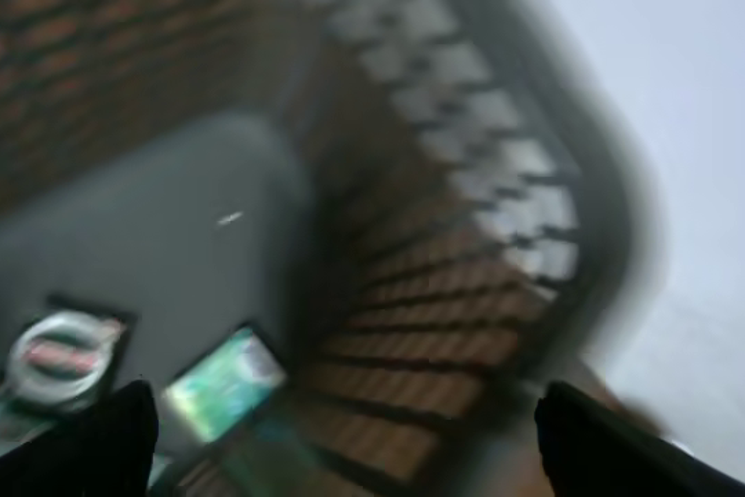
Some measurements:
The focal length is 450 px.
Left or right: which way must the jaws travel to line up with the green packet seen at (226, 383)?
Left.
How far is the round tin seen at (62, 355) from the end of the gripper fingers?
313 millimeters.
Forward distance along the gripper's axis, fingertips to the green packet seen at (226, 383)?
213 millimeters.
